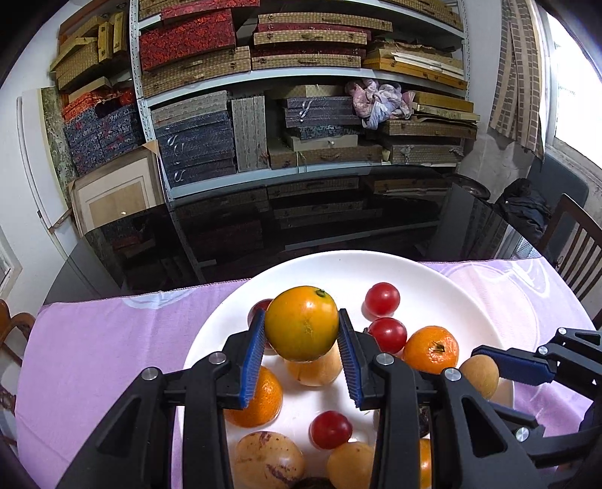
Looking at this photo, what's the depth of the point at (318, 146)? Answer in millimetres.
1089
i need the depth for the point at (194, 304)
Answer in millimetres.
233
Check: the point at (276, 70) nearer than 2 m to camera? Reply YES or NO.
YES
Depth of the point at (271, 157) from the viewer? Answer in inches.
43.1
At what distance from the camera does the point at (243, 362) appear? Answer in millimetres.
78
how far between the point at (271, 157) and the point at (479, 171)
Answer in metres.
1.382
